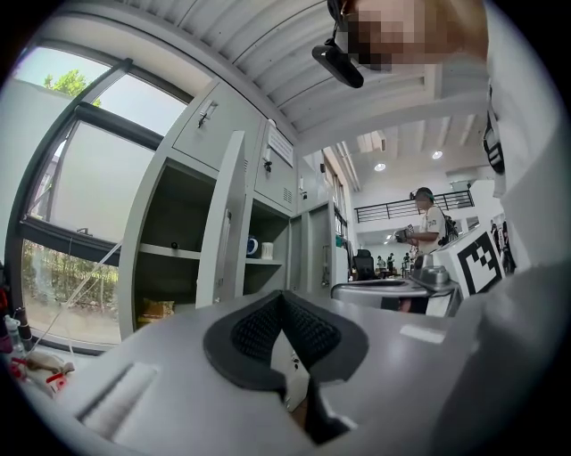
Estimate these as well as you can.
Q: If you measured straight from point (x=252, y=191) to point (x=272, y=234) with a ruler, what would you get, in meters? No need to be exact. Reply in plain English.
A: Measured point to point, point (x=252, y=191) and point (x=272, y=234) are 0.30 m apart.
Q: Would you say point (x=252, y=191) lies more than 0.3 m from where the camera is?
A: Yes.
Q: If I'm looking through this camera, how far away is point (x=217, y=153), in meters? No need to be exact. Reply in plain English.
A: Point (x=217, y=153) lies at roughly 0.36 m from the camera.
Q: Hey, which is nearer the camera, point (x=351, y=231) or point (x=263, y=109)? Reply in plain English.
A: Comparing point (x=351, y=231) and point (x=263, y=109), the smaller distance from the camera belongs to point (x=263, y=109).
